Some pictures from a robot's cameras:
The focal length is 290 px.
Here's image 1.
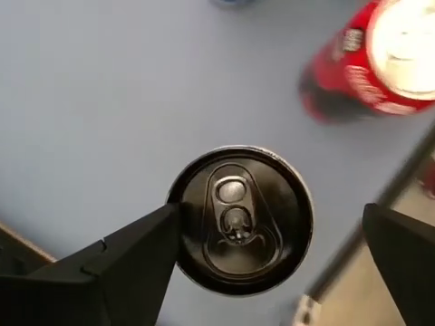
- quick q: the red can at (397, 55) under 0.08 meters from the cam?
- no
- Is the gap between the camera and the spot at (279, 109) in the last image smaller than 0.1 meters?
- no
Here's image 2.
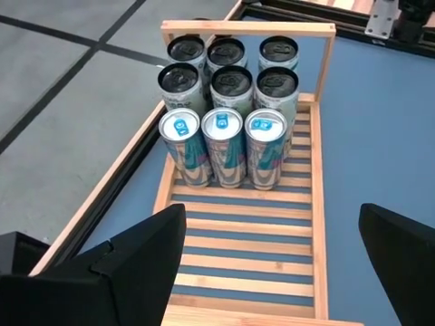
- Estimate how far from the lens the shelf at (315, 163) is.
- 0.460 meters
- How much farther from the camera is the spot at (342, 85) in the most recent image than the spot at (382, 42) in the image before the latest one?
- 0.426 meters
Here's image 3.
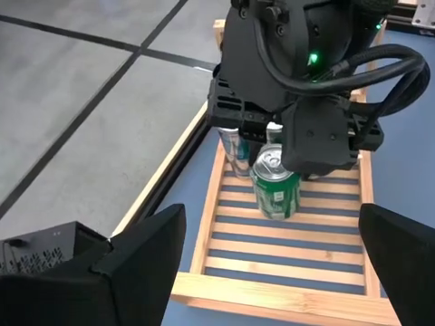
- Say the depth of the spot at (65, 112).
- 2.042 meters
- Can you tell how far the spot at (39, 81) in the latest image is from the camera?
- 2.287 meters
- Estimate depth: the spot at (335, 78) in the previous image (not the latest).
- 0.568 meters
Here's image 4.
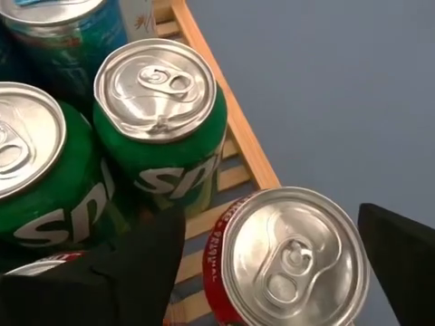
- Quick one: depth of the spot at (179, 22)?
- 0.258 meters
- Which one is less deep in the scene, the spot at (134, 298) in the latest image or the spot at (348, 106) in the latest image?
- the spot at (134, 298) in the latest image
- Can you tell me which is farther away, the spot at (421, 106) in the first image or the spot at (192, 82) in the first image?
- the spot at (192, 82) in the first image
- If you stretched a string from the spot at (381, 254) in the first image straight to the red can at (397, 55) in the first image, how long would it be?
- 0.098 meters
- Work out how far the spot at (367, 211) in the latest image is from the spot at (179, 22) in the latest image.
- 0.229 meters
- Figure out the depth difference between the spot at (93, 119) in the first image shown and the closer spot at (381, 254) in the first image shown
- 0.165 meters
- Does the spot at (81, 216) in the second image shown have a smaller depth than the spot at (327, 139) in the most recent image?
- no
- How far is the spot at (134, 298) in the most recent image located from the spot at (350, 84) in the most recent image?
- 0.256 meters
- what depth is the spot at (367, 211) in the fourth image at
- 0.096 meters
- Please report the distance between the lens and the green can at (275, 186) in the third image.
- 0.353 meters
